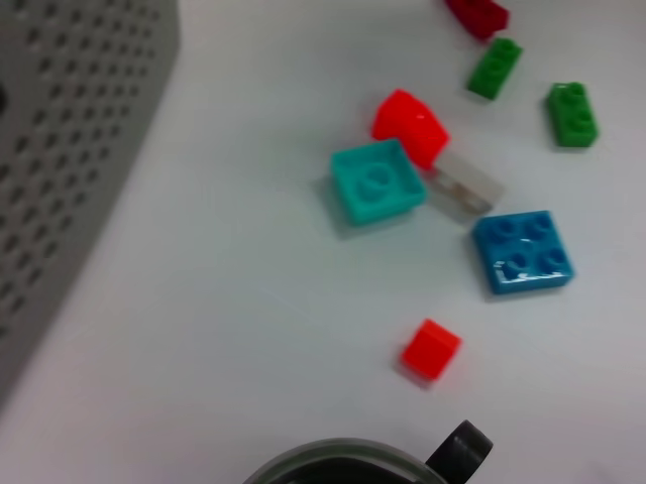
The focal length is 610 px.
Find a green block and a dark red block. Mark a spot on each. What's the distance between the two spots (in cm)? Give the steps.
Green block: at (490, 76), depth ≈ 29.5 cm
Dark red block: at (482, 17), depth ≈ 31.6 cm
Gap across the image ≈ 3.5 cm
Depth gap = 31.6 − 29.5 = 2.1 cm
Straight-line distance = √(gap across the image² + depth gap²) = √(3.5² + 2.1²) = 4.1 cm
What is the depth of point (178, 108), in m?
0.29
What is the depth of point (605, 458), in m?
0.22
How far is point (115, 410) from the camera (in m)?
0.22
